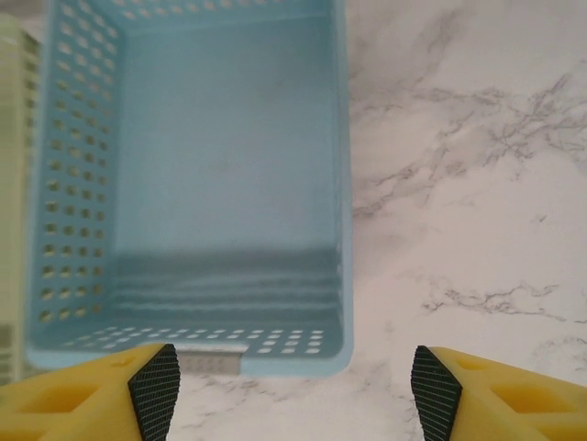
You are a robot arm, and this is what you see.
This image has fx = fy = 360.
In the wrist camera view, aligning the jaws with the green basket seen at (19, 48) takes a move of 7.8 in to the left and 2.9 in up.
The distance from the fingertips to the blue basket seen at (193, 211) is 9.2 in.
